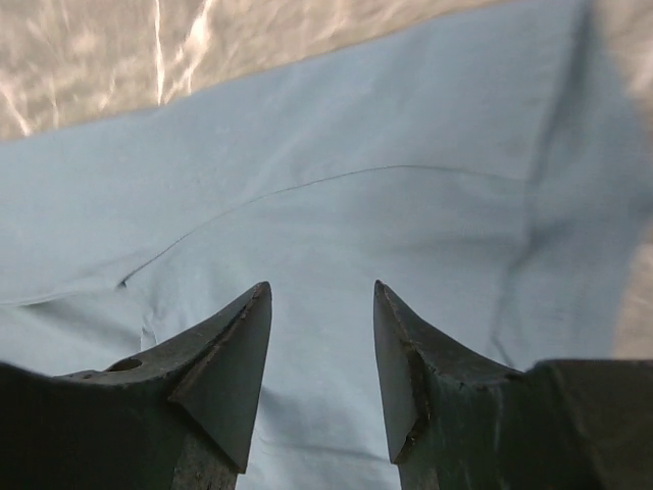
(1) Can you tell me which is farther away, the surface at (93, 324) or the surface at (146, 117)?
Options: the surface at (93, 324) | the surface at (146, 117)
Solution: the surface at (93, 324)
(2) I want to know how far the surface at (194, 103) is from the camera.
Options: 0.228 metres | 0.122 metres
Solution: 0.228 metres
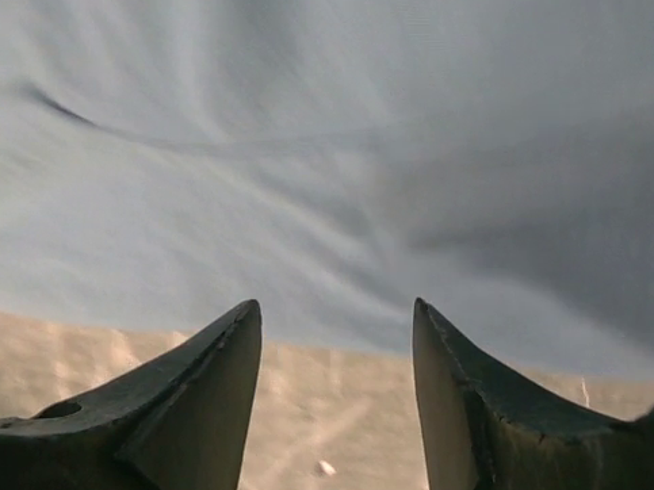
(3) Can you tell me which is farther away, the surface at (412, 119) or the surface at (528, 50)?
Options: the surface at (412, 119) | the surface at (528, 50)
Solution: the surface at (412, 119)
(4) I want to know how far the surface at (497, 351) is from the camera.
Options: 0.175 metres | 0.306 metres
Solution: 0.175 metres
